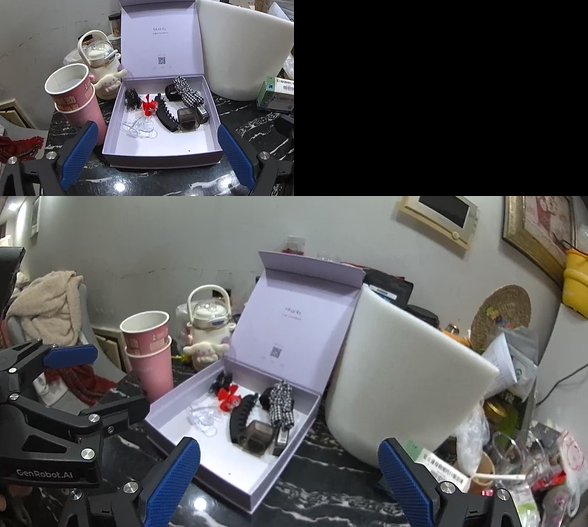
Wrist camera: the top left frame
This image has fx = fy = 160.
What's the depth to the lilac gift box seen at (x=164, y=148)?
30.2 cm
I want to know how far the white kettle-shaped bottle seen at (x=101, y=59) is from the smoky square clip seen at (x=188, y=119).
24.5 cm
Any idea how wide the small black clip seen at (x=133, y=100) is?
4.2 cm
